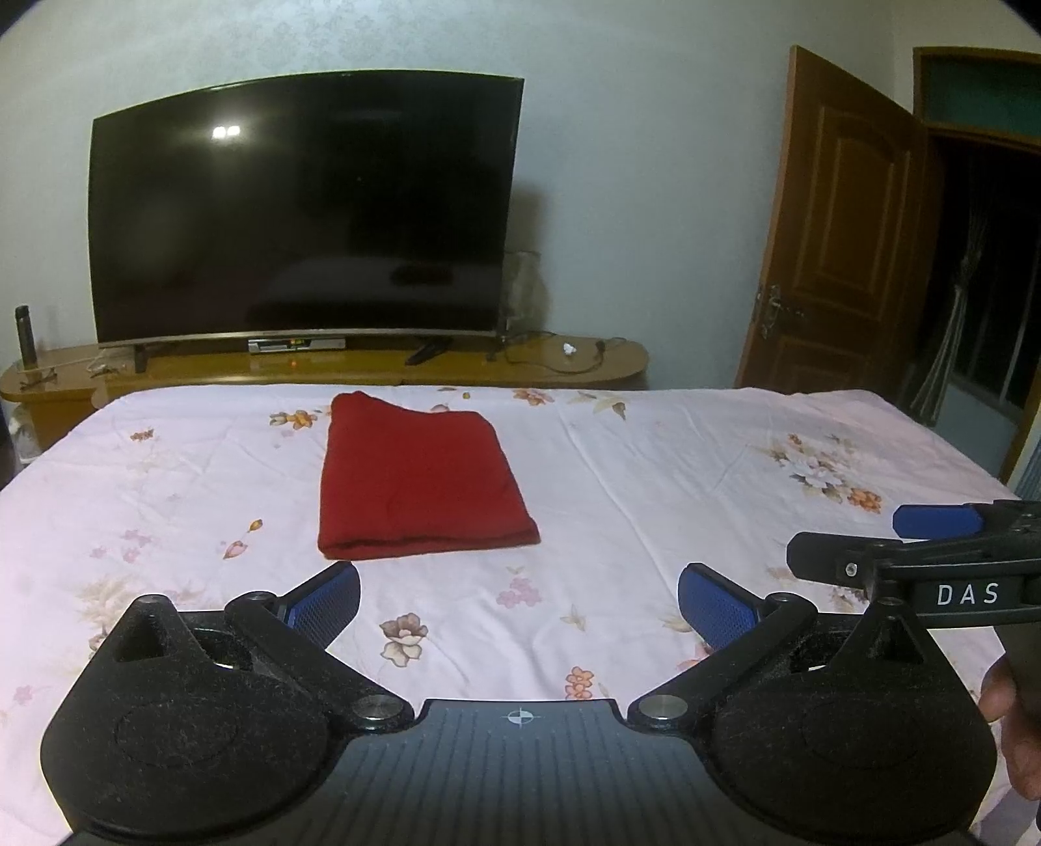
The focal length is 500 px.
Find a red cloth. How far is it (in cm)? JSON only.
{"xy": [410, 483], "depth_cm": 53.2}
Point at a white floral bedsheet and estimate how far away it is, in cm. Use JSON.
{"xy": [186, 494], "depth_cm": 51.0}
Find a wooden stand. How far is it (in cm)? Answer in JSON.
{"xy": [594, 365], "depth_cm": 133.4}
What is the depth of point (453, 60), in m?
1.061
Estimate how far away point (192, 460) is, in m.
0.567
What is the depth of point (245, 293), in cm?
104.5
